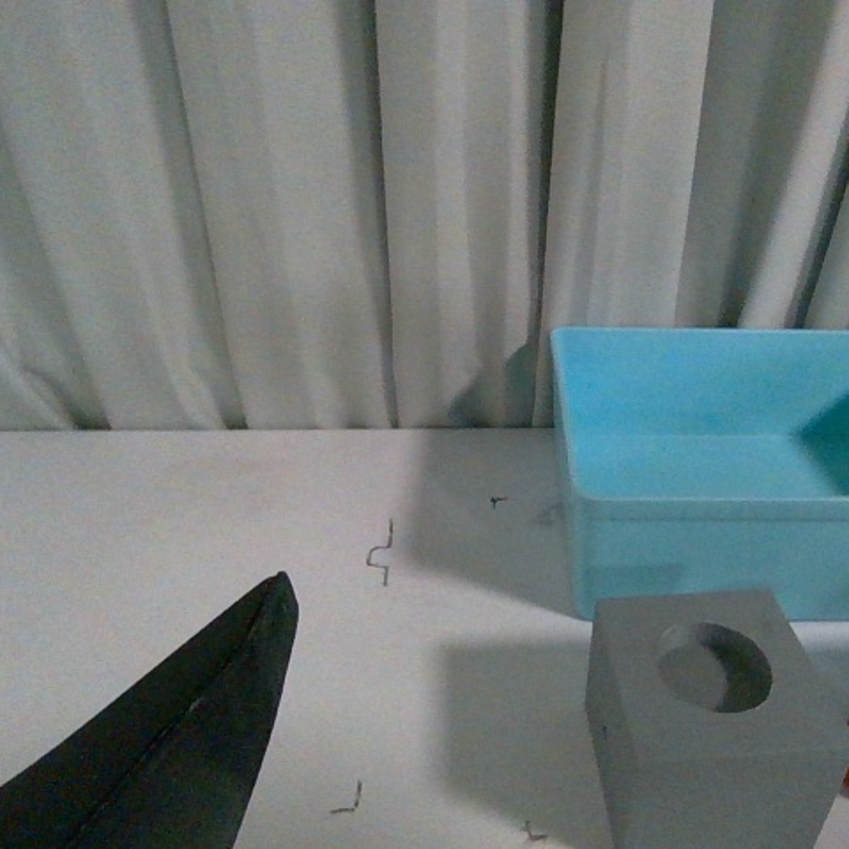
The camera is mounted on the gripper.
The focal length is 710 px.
- round-recess cube position in the image: (717, 726)
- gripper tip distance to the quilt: quilt not found
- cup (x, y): no cup visible
